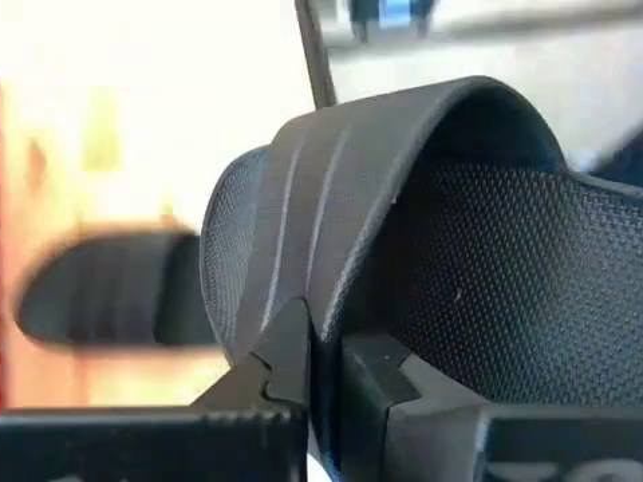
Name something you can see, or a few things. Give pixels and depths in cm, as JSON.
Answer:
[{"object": "black slide", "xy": [481, 228], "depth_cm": 15.3}]

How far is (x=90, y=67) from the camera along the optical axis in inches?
16.39

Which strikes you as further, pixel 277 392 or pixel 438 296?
pixel 438 296

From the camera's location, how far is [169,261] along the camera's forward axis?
0.336 meters

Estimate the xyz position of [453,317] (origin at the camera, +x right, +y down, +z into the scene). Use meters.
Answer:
(0.044, 0.026, 0.151)

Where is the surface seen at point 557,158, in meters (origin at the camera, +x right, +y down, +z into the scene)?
(0.077, -0.027, 0.148)

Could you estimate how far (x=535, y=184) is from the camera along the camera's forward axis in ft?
0.492

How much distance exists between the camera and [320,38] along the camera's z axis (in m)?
0.441

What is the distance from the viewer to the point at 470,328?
14.9cm

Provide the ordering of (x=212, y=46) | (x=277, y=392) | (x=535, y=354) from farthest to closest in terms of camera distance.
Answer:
(x=212, y=46) → (x=535, y=354) → (x=277, y=392)

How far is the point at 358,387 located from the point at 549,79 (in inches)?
63.70

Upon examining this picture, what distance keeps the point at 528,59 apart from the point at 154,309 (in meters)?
1.509

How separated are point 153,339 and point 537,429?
324 mm

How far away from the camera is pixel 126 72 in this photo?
0.418 metres

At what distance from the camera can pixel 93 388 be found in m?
0.323

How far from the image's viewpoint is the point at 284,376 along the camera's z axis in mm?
65

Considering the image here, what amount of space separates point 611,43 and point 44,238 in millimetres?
1766

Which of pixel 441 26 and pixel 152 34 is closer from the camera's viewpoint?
pixel 152 34
